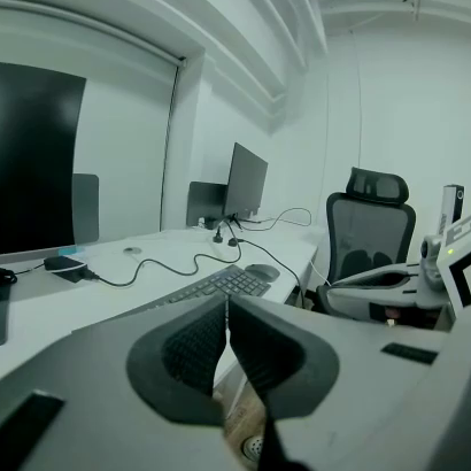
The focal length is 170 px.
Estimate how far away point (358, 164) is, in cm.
124.0
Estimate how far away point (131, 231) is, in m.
0.913
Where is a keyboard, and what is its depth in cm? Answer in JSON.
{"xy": [233, 282], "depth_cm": 41.8}
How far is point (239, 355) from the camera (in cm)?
9.1
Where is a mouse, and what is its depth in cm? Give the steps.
Position in the image: (267, 273)
Endpoints: (248, 266), (277, 277)
Apparent span = sqrt((277 - 248)^2 + (277 - 266)^2) = 31 px
Real span ≈ 9.2 cm
Depth = focal length * real span / apparent span = 170 * 9.2 / 31 = 50.5 cm
